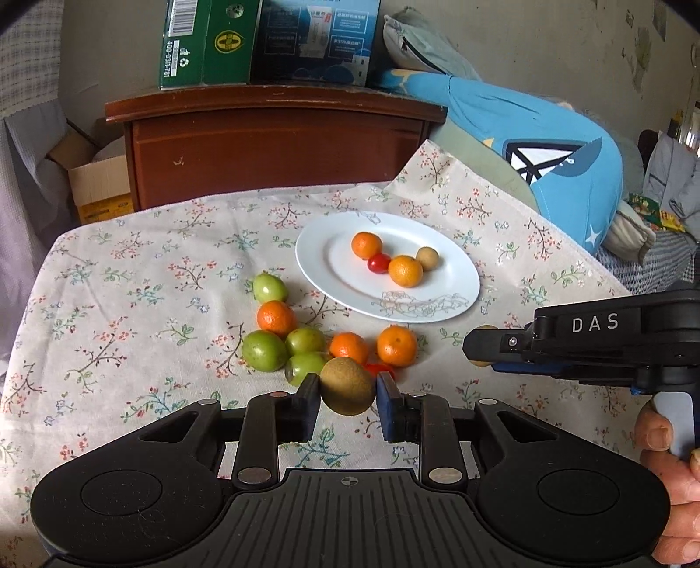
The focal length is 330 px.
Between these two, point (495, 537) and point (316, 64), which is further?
point (316, 64)

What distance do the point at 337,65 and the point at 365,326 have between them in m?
0.543

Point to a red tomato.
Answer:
(381, 369)

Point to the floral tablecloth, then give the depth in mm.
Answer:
(145, 306), 259 mm

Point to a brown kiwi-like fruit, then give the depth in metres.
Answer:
(348, 385), 0.139 metres

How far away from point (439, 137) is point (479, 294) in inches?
11.72

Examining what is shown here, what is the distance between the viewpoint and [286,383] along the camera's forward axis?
0.746ft

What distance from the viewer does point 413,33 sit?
43.2 cm

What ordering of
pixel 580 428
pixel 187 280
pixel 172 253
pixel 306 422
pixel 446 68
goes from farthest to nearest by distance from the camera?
pixel 446 68, pixel 172 253, pixel 187 280, pixel 580 428, pixel 306 422

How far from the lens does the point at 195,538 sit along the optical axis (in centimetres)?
4.0

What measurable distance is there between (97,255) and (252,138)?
249mm

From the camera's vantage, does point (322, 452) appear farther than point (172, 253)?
No

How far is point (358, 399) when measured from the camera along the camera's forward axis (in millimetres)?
139

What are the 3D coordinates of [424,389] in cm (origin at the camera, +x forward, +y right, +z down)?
(24.1, 5.7, 6.8)

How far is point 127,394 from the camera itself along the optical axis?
191 millimetres

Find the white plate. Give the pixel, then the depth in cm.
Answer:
[455,302], 31.3 cm

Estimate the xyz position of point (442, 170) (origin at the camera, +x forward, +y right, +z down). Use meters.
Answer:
(0.464, 0.143, -0.203)

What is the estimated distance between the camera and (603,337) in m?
0.091

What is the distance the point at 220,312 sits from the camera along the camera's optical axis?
0.269 metres

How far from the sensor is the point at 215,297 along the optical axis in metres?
0.283

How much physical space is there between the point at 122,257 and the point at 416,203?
1.408ft
